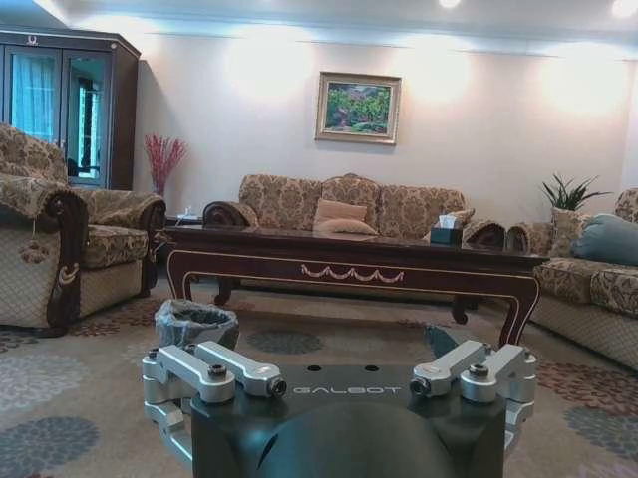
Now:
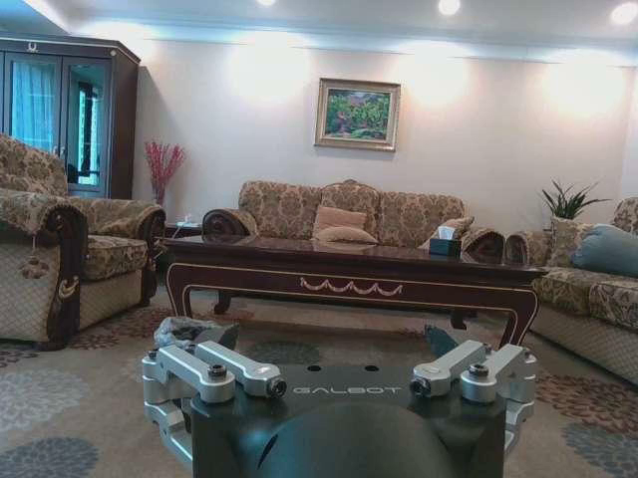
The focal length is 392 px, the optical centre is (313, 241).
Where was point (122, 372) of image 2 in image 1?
[122, 358]
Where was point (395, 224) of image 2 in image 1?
[395, 217]
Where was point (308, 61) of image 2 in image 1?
[308, 54]
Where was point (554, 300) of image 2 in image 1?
[556, 289]
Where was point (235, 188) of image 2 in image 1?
[236, 182]
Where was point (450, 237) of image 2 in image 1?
[451, 226]
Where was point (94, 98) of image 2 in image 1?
[94, 93]
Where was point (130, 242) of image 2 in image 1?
[130, 231]
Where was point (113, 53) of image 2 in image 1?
[113, 46]
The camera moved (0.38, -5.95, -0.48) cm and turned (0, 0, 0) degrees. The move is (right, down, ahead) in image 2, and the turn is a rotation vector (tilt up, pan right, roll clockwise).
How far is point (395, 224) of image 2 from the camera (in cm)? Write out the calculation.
Same point in image 1: (395, 217)
Lens distortion: small
Without the rotation = (395, 217) rotated by (0, 0, 0) degrees = (395, 217)
Parallax in y = 217 - 224 = -7 px, too small to triangulate
Depth by eye: about 352.2 cm
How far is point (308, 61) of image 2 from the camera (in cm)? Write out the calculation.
Same point in image 1: (308, 54)
Lens distortion: small
Without the rotation = (308, 54) rotated by (0, 0, 0) degrees = (308, 54)
Parallax in y = 54 - 61 = -7 px, too small to triangulate
Depth by eye: about 381.7 cm
